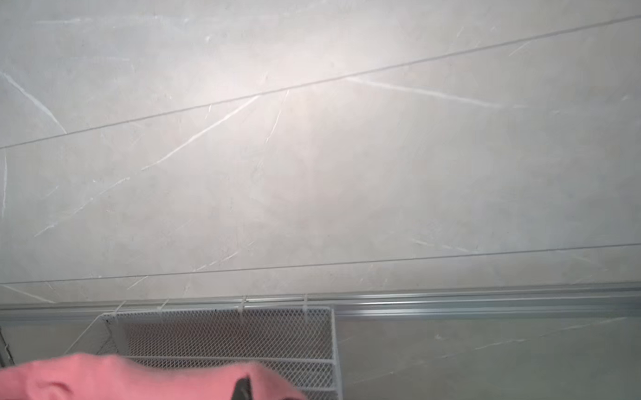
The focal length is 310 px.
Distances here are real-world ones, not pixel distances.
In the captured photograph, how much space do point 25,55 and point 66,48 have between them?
79 millimetres

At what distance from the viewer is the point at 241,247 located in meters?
0.484

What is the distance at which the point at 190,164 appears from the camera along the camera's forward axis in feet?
1.474

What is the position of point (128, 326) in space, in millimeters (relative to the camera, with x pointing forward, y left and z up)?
(500, 346, -215)

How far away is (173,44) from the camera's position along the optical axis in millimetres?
408

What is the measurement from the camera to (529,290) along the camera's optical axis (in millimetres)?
490

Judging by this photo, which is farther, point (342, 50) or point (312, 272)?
point (312, 272)

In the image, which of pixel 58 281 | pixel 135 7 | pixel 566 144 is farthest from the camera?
pixel 58 281

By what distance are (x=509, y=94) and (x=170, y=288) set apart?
1.830 feet

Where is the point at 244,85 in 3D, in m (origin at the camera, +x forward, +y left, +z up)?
(0.420, 0.106, 0.146)

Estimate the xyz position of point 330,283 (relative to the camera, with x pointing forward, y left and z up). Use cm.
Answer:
(50.1, -1.1, -12.6)

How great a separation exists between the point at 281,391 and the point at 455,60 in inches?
16.76

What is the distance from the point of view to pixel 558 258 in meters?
0.484

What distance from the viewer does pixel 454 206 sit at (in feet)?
1.532

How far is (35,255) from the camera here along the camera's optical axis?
0.505 metres

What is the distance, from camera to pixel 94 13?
399 millimetres

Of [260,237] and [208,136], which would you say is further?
[260,237]

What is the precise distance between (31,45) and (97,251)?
325 millimetres

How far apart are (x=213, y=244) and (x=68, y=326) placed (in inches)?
15.08

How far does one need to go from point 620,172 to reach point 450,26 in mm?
262

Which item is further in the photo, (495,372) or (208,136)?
(495,372)

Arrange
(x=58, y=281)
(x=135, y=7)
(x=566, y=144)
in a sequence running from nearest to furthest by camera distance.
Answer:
(x=135, y=7) < (x=566, y=144) < (x=58, y=281)

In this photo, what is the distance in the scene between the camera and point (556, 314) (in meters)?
0.483
